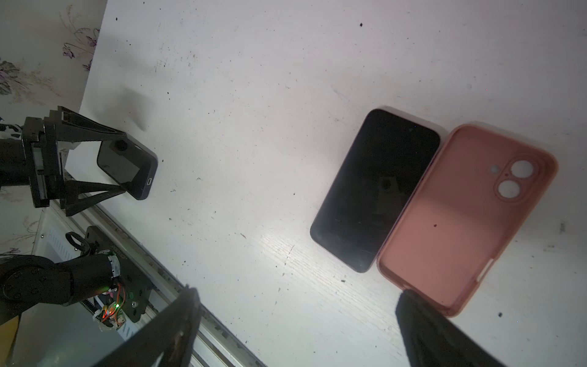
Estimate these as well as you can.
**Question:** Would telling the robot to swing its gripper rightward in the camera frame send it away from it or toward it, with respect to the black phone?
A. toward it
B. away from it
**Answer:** A.

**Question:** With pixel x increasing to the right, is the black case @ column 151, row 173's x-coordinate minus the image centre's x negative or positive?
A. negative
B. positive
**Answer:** A.

